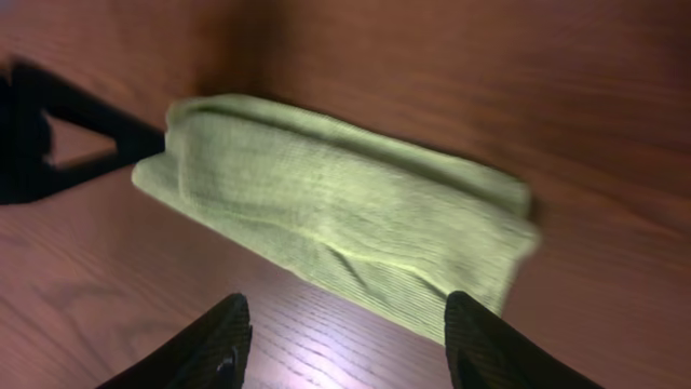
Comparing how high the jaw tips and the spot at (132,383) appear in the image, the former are higher.
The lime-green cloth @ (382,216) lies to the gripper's right.
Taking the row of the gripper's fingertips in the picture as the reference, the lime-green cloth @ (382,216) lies above it.
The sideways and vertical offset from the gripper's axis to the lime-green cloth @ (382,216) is 3 cm right and 5 cm down.
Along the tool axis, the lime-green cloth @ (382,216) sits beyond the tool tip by 15 cm.
